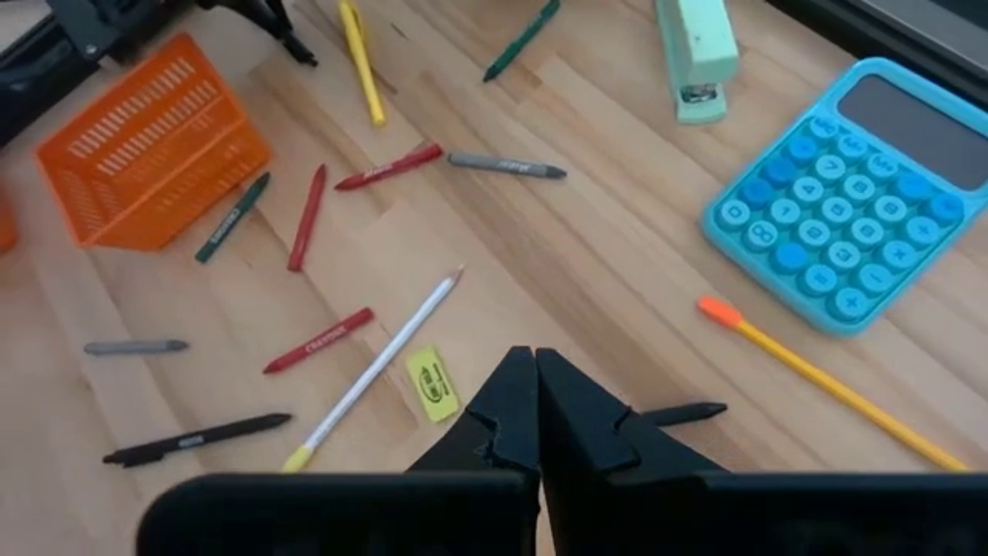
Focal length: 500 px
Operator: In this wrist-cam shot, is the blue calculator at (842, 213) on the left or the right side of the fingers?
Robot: right
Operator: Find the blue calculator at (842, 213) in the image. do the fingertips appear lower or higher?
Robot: lower
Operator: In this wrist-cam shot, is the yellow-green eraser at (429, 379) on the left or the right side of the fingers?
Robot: left
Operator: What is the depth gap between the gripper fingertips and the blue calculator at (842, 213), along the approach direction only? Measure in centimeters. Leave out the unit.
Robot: 18.8
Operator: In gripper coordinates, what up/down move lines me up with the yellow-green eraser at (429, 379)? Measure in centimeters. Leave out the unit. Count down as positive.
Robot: 11.9
